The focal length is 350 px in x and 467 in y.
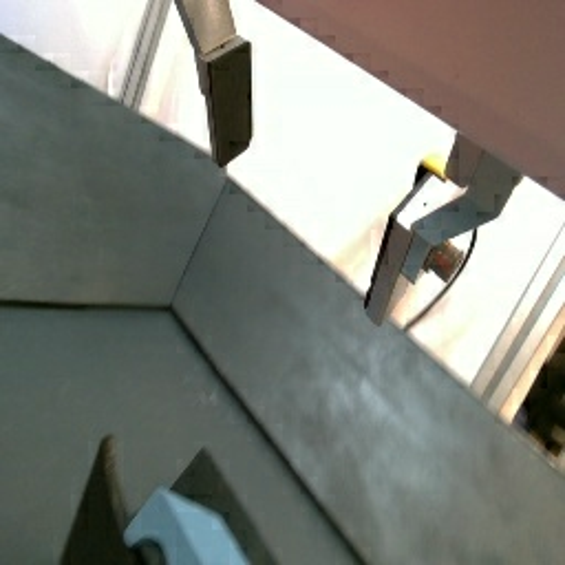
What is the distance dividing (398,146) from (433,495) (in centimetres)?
38.9

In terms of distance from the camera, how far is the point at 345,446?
0.383 m

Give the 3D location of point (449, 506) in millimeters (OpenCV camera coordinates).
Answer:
(178, 171, 351)

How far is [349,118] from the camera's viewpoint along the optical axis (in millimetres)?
597

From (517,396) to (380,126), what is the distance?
1.177 feet

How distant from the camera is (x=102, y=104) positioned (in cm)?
43.1

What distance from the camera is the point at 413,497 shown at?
35.5cm

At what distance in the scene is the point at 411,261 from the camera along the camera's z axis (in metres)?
0.110

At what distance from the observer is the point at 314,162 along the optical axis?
62.2 cm

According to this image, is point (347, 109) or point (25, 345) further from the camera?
point (347, 109)

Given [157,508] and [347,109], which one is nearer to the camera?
[157,508]

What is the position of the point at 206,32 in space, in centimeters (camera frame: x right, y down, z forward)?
(-2.5, -6.8, 12.4)

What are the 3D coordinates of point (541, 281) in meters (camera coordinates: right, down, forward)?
(0.346, -0.003, 0.446)

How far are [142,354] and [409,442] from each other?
1.015 feet

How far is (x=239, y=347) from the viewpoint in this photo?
17.66 inches

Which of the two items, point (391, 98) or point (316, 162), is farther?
point (316, 162)

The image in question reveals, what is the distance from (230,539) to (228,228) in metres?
0.377

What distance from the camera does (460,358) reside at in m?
0.507

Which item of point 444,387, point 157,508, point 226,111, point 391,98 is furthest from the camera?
point 391,98

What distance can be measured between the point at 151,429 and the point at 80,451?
65 mm

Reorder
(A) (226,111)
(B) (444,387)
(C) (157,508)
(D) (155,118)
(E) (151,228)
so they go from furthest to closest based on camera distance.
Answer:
(D) (155,118) → (E) (151,228) → (B) (444,387) → (C) (157,508) → (A) (226,111)

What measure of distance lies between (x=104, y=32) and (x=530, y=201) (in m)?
0.898

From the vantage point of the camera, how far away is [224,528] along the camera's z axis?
0.801 feet
